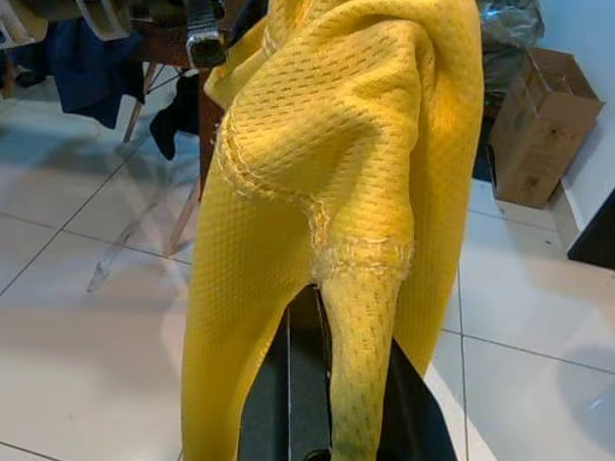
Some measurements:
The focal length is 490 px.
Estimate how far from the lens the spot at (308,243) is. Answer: Roughly 0.103 m
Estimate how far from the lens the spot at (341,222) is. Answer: Roughly 0.074 m
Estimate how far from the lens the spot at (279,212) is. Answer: Roughly 0.097 m
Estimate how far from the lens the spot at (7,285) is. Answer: Roughly 1.098 m
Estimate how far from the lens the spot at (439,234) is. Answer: Roughly 0.103 m
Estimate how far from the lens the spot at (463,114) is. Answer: Roughly 0.092 m
